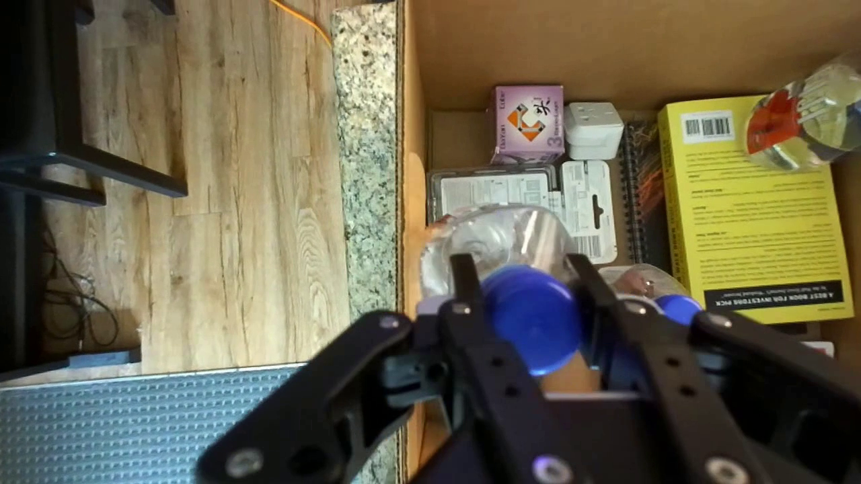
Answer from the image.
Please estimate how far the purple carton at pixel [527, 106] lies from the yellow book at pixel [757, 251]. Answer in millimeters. 246
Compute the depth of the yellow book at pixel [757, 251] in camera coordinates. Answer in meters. 0.446
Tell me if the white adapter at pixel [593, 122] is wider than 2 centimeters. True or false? true
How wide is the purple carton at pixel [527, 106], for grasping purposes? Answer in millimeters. 61
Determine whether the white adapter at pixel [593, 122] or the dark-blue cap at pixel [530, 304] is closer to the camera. dark-blue cap
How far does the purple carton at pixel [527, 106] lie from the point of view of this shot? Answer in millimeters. 441
